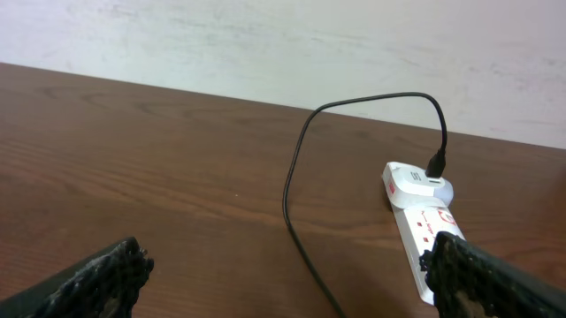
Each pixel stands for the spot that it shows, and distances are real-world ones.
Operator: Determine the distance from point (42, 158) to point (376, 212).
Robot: 452 millimeters
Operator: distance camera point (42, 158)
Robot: 388 millimeters
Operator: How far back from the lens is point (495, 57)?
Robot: 517 millimeters
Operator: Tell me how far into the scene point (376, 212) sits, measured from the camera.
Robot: 359 millimeters
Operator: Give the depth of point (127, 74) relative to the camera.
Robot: 632 millimeters
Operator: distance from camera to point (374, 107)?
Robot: 598 millimeters
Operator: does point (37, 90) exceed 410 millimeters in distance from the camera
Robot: Yes
